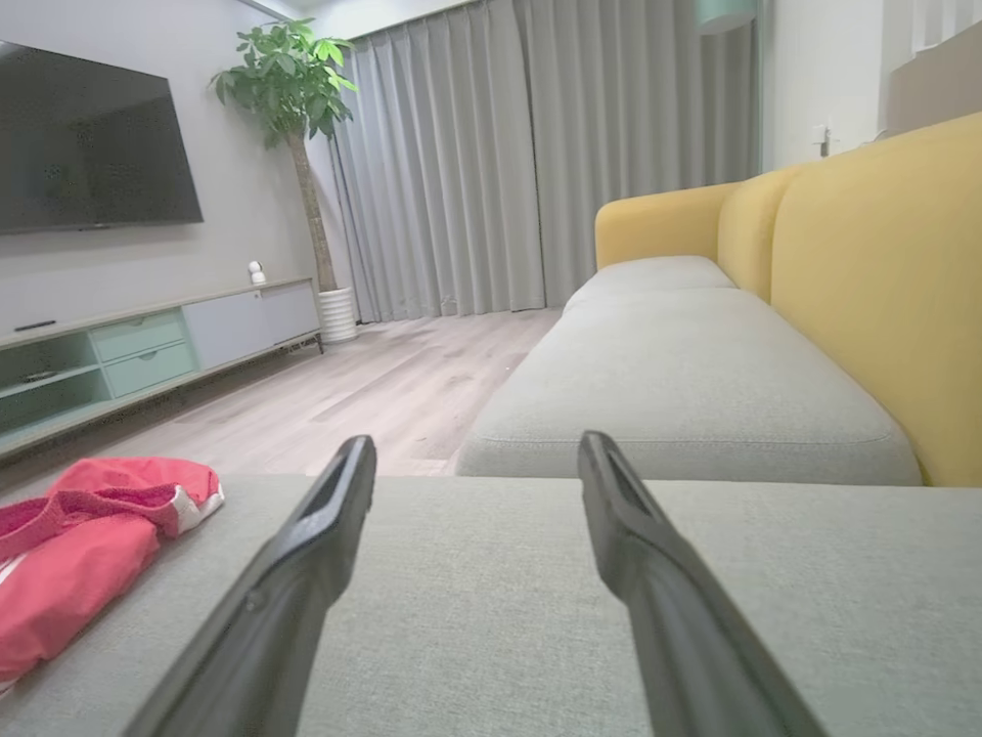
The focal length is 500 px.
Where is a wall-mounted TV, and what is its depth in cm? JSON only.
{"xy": [31, 143], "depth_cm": 197.6}
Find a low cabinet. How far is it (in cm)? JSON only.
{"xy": [91, 369], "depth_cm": 197.5}
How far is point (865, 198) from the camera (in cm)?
77.9
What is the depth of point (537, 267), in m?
3.806
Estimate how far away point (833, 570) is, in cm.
30.2
